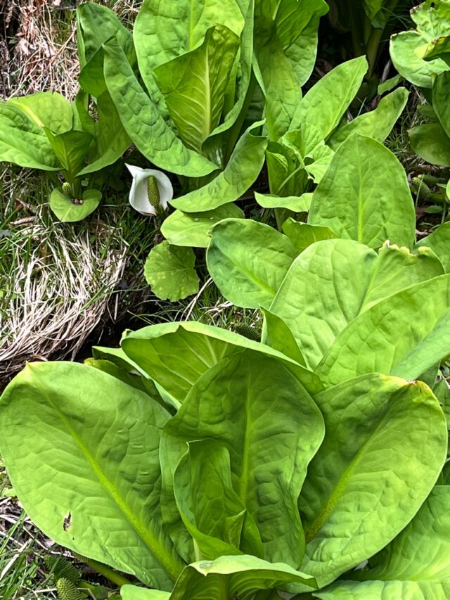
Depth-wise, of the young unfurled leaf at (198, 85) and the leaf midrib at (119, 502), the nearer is the leaf midrib.
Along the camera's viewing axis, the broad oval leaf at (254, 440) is 1.3m out.
